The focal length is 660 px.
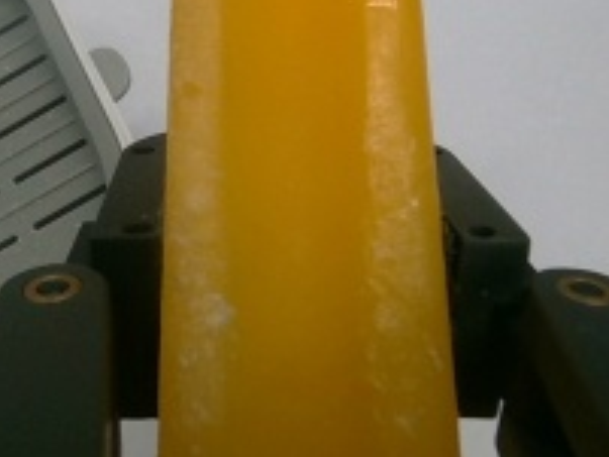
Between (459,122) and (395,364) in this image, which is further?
(459,122)

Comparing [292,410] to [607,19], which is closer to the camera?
[292,410]

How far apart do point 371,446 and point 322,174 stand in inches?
1.03

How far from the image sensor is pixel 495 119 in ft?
0.870

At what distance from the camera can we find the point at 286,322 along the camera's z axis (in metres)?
0.063

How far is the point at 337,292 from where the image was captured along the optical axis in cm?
6.4

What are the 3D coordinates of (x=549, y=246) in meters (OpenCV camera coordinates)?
(0.090, 0.006, 0.253)

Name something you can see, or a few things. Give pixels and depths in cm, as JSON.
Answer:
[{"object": "yellow soap bar", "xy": [301, 216], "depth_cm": 6.5}]

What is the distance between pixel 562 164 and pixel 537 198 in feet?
0.059

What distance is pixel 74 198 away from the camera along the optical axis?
0.191 m

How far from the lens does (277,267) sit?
64 millimetres

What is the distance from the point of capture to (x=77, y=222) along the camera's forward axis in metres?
0.189

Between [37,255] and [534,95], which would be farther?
[534,95]

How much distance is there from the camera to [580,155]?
0.266m

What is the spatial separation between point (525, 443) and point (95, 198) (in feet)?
0.480

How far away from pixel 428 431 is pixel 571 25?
0.860 ft

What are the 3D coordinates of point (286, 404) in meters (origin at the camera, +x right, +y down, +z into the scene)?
(-0.002, 0.016, 0.061)

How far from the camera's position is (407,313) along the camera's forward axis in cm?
6.5
